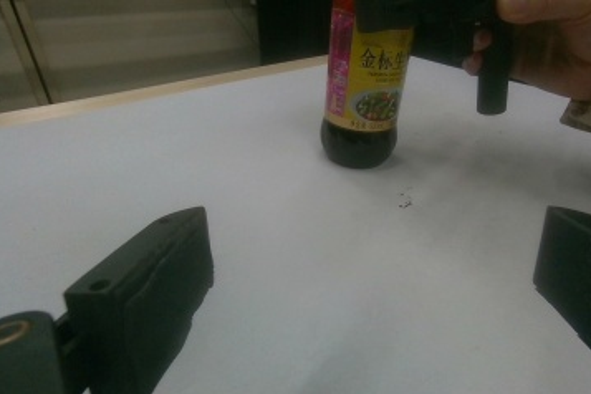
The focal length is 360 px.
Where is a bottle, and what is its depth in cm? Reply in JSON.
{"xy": [368, 55], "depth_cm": 24.5}
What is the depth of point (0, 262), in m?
0.19
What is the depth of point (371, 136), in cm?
28.0
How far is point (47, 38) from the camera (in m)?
1.16
